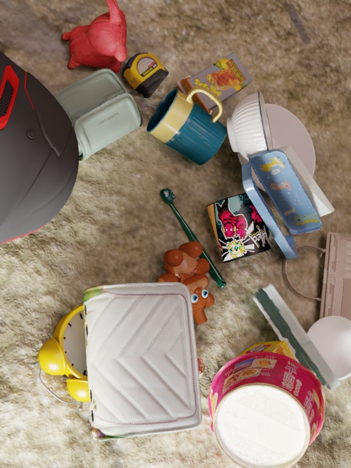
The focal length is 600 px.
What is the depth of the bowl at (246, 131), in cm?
98.5
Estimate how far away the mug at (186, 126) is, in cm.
96.6
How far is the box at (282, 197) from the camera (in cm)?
98.7
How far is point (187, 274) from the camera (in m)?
0.898
